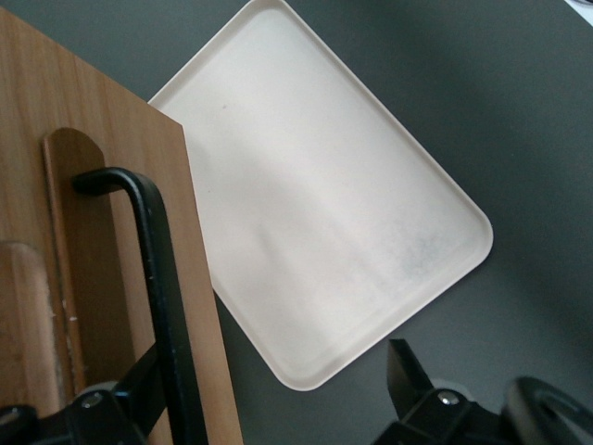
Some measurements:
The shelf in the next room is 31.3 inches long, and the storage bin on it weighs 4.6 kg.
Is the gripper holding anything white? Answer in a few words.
No, nothing white
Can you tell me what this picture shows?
A pale, rounded-corner tray lies on a dark grey surface, partly hidden by a wooden object on the left, with black gripper parts along the bottom.
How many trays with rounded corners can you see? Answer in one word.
One
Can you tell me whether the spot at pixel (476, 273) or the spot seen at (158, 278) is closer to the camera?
The spot seen at (158, 278)
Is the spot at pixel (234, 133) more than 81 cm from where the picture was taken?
Nope
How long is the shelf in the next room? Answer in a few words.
31.3 inches
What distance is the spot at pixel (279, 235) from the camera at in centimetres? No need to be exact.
40 cm
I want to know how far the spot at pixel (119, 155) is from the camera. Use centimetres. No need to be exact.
18 cm
